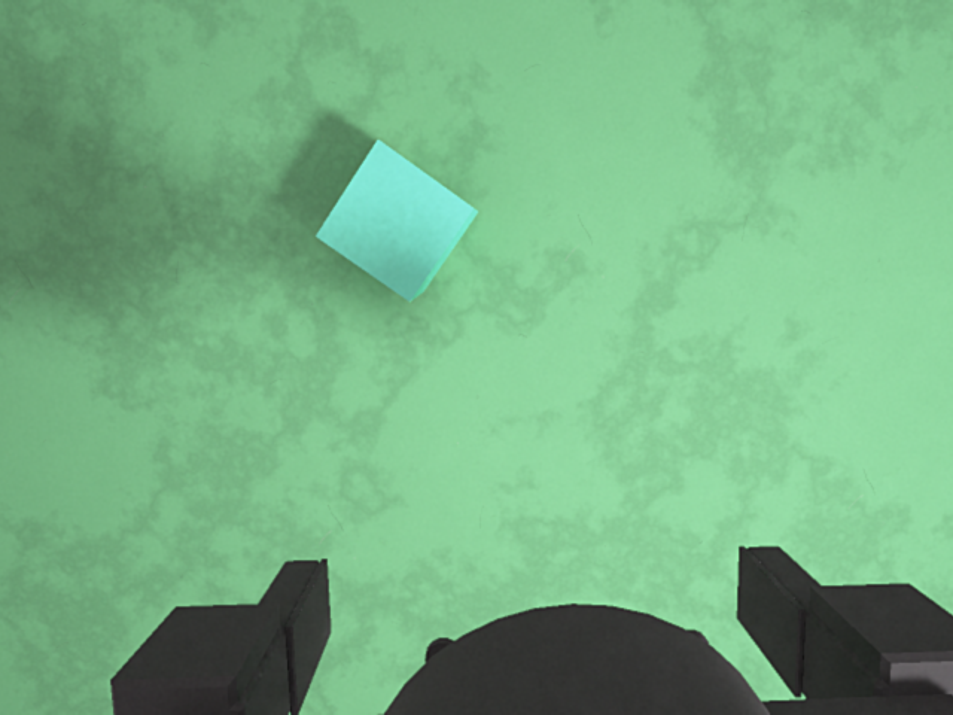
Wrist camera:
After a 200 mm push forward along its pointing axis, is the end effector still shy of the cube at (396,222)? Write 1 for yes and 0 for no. 0
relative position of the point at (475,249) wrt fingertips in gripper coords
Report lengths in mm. Left 13 mm, up 78 mm, forward 151 mm.
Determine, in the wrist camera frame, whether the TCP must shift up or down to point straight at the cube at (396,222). Up.
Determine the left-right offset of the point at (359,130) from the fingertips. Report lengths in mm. Left 61 mm.
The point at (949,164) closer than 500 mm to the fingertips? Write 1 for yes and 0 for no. 1
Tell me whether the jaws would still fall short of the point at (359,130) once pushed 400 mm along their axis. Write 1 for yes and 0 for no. 0
